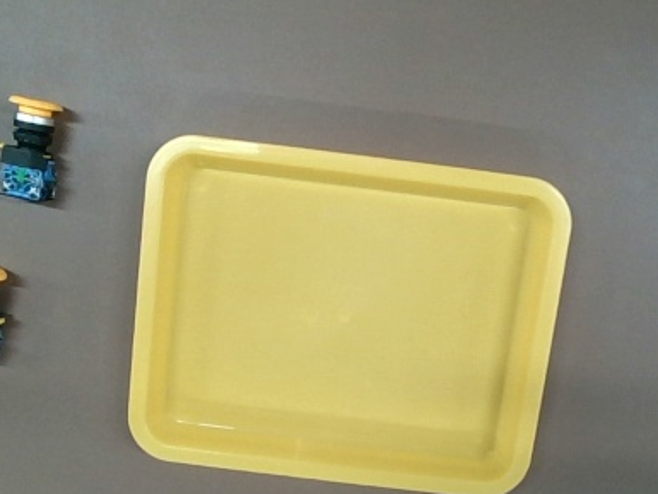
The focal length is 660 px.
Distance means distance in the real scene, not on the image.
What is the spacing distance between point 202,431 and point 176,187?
0.681ft

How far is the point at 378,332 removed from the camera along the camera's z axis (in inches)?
21.73

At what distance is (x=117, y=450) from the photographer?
1.853 feet

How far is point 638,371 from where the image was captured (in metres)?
0.548

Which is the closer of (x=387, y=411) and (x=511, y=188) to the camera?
(x=511, y=188)

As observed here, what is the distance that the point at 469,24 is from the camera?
53.1 cm

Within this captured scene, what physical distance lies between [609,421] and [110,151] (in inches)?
18.71

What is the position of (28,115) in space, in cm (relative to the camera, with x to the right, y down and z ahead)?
(-22.9, -10.0, 51.4)

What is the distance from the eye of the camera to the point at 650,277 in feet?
1.779

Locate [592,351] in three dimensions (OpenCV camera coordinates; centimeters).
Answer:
(22.2, 8.8, 54.8)

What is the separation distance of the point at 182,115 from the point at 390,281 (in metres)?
0.216

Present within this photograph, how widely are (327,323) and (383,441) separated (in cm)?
11.4

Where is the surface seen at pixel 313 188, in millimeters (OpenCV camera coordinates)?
(-12, -46, 544)

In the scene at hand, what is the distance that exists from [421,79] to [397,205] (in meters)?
0.101

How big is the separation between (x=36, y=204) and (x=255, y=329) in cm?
20.7

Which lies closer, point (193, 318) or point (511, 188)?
point (511, 188)

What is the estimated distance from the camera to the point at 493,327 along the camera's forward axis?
1.801 ft

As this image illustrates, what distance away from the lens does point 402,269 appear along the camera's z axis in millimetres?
547

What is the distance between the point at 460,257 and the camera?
54.5cm

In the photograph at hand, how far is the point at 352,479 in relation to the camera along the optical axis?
1.769 ft
